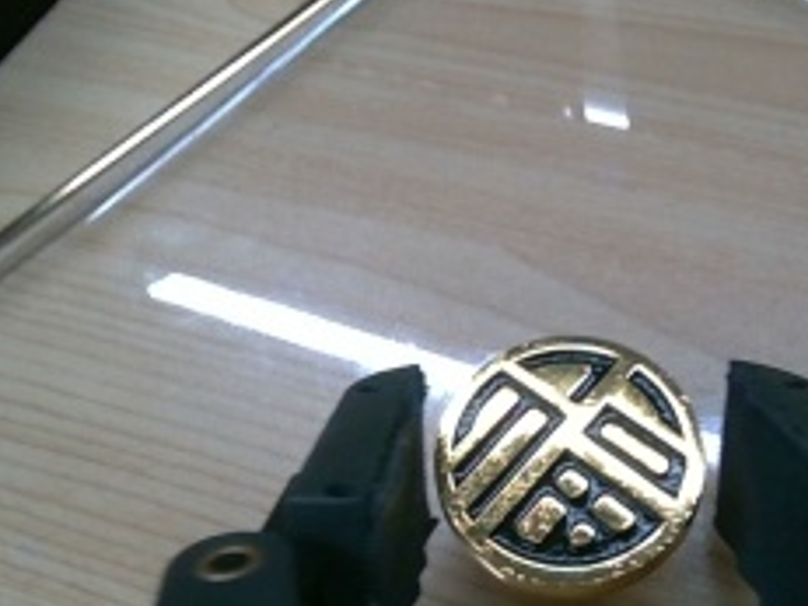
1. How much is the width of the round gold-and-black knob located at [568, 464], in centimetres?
2.8
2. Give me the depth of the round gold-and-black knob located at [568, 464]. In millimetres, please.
83
